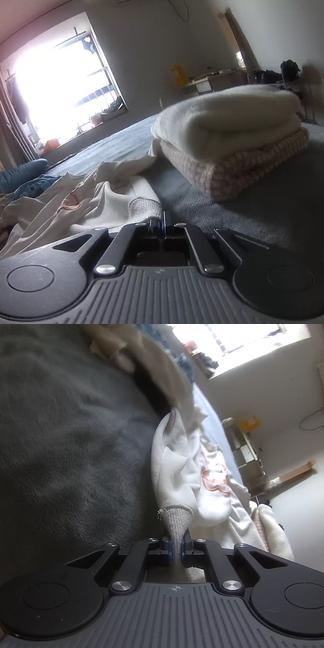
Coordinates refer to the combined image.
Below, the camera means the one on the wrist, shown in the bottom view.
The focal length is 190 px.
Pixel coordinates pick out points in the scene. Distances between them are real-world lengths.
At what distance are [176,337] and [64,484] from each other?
2.232m

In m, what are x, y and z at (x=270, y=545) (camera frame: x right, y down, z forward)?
(0.357, 0.197, 0.523)

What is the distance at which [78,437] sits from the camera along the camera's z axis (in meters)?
0.165

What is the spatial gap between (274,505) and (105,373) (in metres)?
2.092

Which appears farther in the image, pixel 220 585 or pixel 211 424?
pixel 211 424

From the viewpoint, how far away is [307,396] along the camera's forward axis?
1814mm

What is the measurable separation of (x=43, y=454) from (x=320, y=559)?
2.001 m

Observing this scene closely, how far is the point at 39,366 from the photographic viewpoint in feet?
0.459

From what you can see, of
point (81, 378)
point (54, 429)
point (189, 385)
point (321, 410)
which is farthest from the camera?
point (321, 410)

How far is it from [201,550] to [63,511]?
0.344ft

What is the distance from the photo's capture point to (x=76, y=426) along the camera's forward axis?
6.53 inches

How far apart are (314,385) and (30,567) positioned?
3086mm

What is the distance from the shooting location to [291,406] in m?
1.979

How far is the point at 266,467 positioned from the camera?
2144 mm

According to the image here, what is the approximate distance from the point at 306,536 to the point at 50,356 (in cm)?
207.9

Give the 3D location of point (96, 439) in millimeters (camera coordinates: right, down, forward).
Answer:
(-70, -48, 185)

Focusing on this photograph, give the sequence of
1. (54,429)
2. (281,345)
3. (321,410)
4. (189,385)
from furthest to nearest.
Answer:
(321,410)
(281,345)
(189,385)
(54,429)

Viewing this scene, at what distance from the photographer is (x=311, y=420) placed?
1964 mm

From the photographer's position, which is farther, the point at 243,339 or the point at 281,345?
the point at 243,339

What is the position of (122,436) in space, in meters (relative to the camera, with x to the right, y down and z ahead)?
(-0.050, -0.062, 0.228)

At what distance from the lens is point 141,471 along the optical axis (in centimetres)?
23.4

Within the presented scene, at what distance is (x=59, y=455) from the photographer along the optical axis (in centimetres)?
14.1

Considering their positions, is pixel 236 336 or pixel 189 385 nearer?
pixel 189 385
